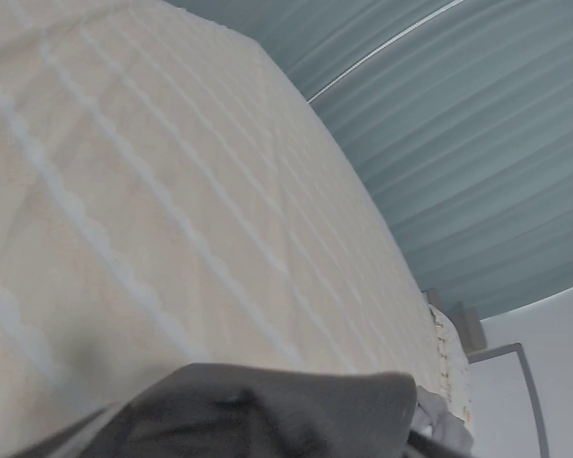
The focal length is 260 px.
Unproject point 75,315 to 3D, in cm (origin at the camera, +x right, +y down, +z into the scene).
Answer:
(-11.7, 4.5, 10.8)

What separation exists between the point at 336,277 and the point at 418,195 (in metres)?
1.162

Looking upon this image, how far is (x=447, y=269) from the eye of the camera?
1481 mm

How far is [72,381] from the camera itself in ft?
0.290

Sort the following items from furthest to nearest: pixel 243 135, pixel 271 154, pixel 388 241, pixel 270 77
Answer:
pixel 388 241, pixel 270 77, pixel 271 154, pixel 243 135

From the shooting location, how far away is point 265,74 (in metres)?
0.743

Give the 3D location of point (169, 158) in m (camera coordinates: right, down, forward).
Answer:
(-0.111, -0.073, 0.235)

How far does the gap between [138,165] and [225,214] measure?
98mm

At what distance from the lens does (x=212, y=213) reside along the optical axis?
0.248 metres

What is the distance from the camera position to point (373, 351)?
0.421 m

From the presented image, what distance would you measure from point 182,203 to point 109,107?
12.2cm

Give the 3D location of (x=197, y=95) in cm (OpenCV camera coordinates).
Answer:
(-12.0, -19.9, 34.8)

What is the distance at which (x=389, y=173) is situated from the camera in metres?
1.361

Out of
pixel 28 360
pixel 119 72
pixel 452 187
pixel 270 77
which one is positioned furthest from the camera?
pixel 452 187

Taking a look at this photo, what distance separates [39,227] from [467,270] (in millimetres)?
1867

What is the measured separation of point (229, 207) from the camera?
0.896ft

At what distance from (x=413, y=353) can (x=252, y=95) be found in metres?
0.780

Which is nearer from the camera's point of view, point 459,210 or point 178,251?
point 178,251

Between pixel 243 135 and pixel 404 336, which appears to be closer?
pixel 243 135

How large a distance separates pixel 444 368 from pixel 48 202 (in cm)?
132.3

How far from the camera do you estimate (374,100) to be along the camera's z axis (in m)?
1.233

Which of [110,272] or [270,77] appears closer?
[110,272]

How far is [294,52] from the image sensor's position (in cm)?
121.3
